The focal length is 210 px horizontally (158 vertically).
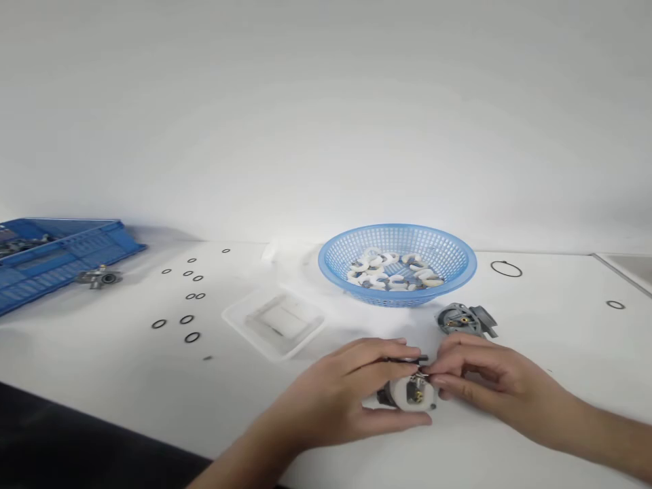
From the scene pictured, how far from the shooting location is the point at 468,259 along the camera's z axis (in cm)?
33.8

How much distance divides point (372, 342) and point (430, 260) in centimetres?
31.3

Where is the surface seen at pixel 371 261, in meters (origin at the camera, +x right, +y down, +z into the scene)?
(0.105, 0.053, 0.483)

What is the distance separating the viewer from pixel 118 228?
2.399ft

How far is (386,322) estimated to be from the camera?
0.355 m

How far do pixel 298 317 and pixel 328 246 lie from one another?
18.5 cm

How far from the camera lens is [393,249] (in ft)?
1.699

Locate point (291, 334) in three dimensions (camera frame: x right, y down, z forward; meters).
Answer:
(-0.055, 0.198, 0.366)

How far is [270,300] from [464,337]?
0.338m

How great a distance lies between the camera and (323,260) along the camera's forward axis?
0.407 m

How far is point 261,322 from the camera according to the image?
0.403 meters

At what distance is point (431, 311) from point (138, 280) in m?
0.729

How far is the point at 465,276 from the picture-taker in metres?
0.307

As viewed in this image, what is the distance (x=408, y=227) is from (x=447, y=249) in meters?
0.114

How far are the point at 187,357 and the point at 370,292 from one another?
1.043 feet

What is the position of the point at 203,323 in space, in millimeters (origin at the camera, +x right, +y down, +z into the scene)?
(-230, 197, 430)

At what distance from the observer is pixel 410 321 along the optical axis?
34.9 cm

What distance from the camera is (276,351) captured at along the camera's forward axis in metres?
0.325
